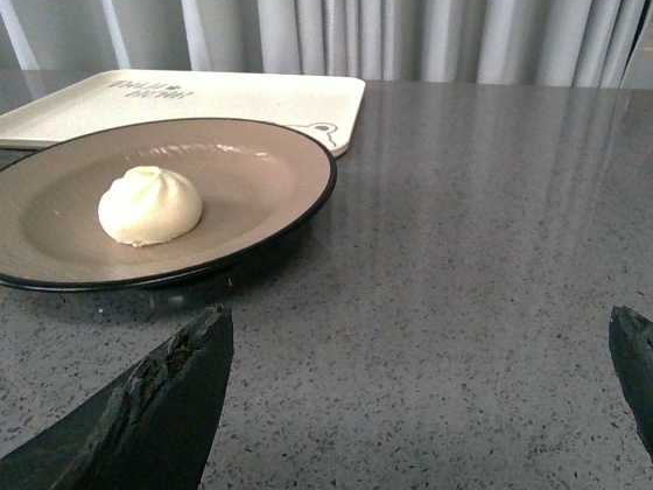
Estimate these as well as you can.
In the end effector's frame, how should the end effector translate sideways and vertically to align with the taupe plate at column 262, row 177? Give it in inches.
The in-plane displacement from the gripper axis to the taupe plate at column 262, row 177 amounts to 3.6 in left and 3.2 in down.
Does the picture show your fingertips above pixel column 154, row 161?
No.
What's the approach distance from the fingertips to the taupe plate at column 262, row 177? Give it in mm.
Still 241 mm.
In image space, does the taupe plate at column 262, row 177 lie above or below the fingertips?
In the shot, the taupe plate at column 262, row 177 is above the fingertips.
